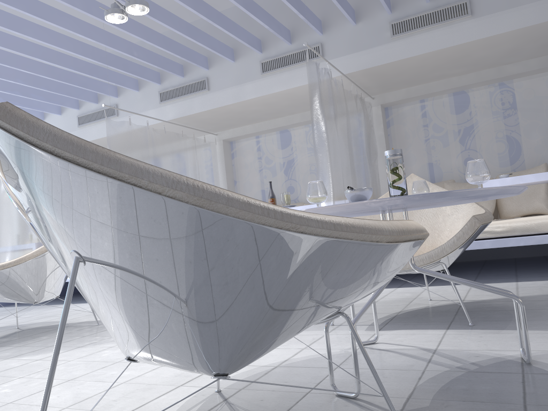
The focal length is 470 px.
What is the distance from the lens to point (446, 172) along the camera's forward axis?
539 centimetres

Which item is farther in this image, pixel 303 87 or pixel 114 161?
pixel 303 87

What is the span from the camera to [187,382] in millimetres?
1642

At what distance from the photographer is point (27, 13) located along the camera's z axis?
12.4ft

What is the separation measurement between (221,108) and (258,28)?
955 mm

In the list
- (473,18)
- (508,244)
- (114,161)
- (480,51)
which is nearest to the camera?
(114,161)

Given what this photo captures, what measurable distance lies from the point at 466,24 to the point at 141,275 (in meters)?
4.24

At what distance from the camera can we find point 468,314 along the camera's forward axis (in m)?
2.06

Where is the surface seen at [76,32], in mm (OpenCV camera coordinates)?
(-1752, -1529, 4205)

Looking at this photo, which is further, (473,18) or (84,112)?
(84,112)

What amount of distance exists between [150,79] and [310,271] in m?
5.23

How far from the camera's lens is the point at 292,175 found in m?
6.25

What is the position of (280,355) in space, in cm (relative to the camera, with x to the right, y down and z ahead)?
(3, 59, 188)

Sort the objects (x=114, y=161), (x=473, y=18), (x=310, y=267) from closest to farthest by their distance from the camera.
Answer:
(x=114, y=161) → (x=310, y=267) → (x=473, y=18)

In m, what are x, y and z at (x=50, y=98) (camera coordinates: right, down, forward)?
(-2.81, -1.34, 5.96)

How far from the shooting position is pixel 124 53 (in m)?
4.73

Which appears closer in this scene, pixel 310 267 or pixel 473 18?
pixel 310 267

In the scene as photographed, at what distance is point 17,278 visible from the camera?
2.92 meters

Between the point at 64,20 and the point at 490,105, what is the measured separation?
14.3 feet

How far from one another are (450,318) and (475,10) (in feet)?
10.2

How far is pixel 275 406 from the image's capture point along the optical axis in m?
1.31

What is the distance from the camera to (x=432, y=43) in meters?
4.32

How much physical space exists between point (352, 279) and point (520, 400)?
63cm
